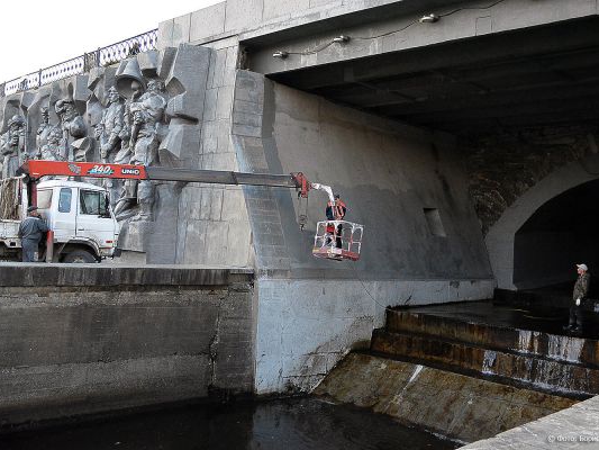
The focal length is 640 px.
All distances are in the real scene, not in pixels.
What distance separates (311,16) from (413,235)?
5714mm

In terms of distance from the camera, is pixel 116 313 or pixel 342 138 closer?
pixel 116 313

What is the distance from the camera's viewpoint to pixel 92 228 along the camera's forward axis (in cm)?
1346

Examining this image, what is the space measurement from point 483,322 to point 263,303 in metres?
4.19

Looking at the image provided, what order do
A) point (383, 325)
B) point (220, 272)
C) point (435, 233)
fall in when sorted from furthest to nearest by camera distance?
point (435, 233)
point (383, 325)
point (220, 272)

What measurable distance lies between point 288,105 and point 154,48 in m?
4.29

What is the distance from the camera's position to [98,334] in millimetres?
9679

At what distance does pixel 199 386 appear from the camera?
10.7 metres

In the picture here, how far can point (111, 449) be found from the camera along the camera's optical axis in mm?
8621

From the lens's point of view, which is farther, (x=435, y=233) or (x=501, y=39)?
(x=435, y=233)

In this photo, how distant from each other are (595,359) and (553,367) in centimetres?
89

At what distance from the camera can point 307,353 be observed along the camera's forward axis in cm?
1177

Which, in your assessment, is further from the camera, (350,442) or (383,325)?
(383,325)

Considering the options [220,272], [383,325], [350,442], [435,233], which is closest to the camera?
[350,442]

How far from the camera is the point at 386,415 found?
1039 centimetres

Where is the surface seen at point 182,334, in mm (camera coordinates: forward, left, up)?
(10594, 1938, -1817)

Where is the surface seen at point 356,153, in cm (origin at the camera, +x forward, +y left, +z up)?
(1433, -128, 160)

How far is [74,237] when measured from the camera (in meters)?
13.1

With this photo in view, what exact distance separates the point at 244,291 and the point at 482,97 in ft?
21.7

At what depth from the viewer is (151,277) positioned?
399 inches

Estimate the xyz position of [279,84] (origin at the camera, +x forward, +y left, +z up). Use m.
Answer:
(13.11, 0.42, 2.87)

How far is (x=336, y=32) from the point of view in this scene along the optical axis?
1178cm

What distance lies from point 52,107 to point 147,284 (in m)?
12.2
